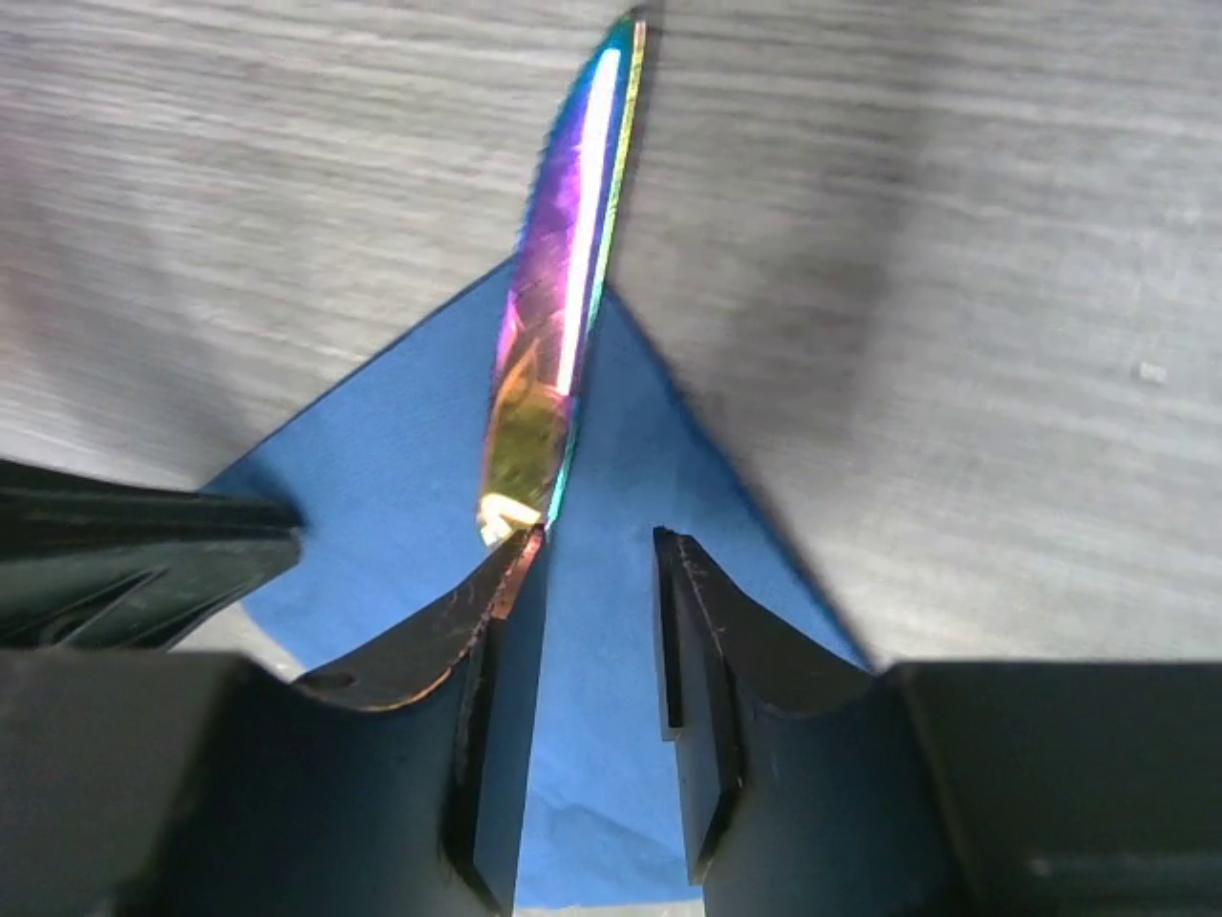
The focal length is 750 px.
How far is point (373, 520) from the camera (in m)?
0.205
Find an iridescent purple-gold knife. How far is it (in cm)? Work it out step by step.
Location: (558, 276)
Edge pixels: (512, 267), (602, 284)
Size in pixels = √((602 − 512)² + (284 − 267)²) = 92 px
Actual size ≈ 1.7 cm
Distance from the camera = focal length × actual size ÷ size in pixels = 750 × 1.7 ÷ 92 = 13.9 cm
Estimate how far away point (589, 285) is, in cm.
13.1
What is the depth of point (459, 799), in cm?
7.1
